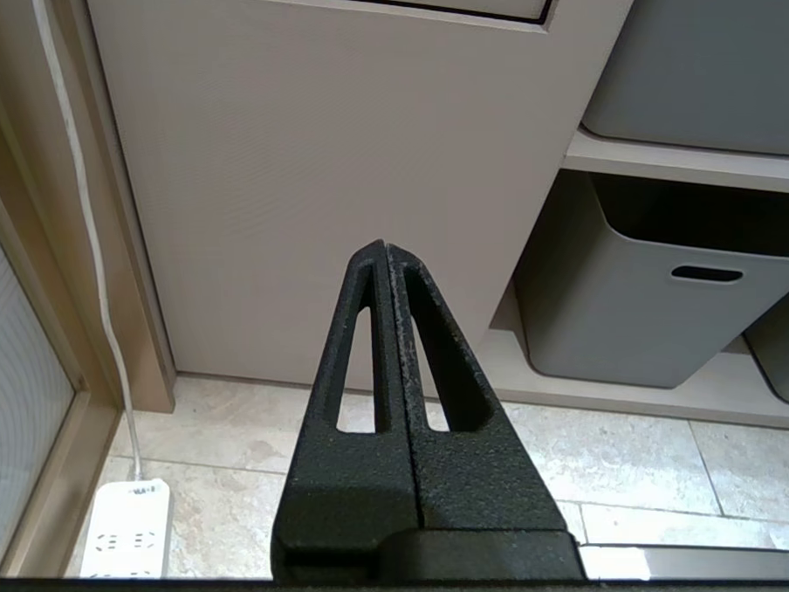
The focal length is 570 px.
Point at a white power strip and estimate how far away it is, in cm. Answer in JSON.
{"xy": [128, 527], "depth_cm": 69.3}
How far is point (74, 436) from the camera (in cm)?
71.1
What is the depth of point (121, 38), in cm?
46.8
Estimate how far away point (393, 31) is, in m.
0.444
